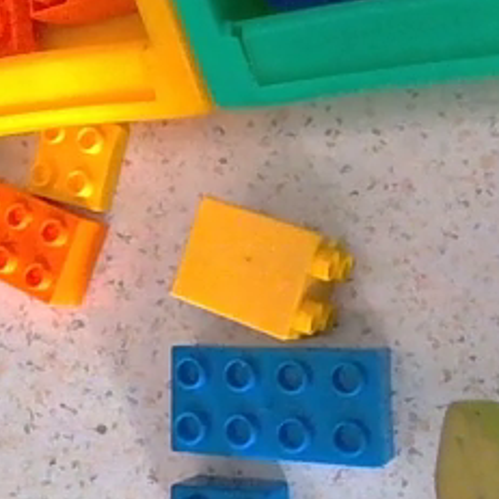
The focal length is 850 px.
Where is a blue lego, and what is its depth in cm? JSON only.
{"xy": [245, 402], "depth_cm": 24.8}
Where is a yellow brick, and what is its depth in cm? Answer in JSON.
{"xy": [253, 268], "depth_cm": 24.4}
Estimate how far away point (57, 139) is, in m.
0.305
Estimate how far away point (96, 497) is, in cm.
28.6
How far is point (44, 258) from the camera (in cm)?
29.1
